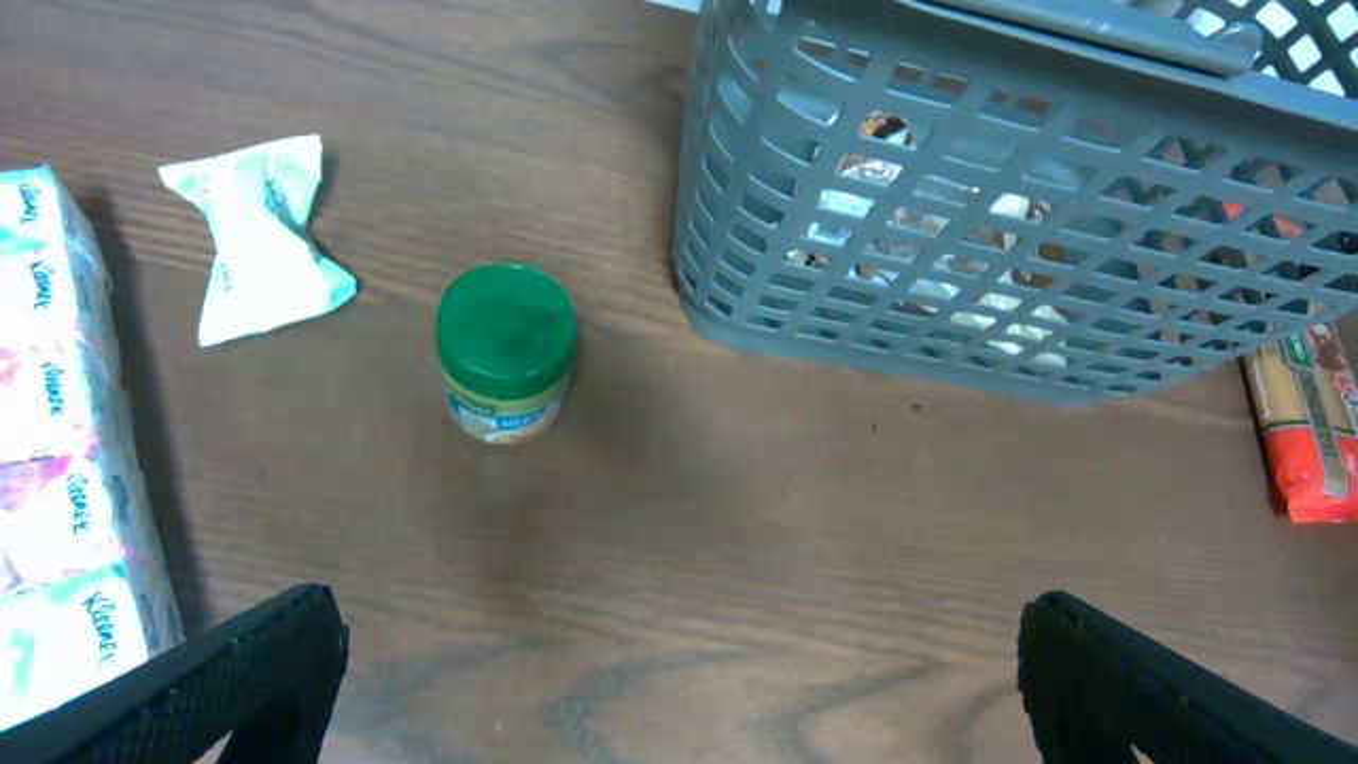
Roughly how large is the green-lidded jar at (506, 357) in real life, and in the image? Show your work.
True span ≈ 9.5 cm
Edges: (506, 264), (506, 442)
Span in the image = 442 − 264 = 178 px
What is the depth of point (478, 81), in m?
0.509
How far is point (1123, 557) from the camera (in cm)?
45.1
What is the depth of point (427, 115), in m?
0.483
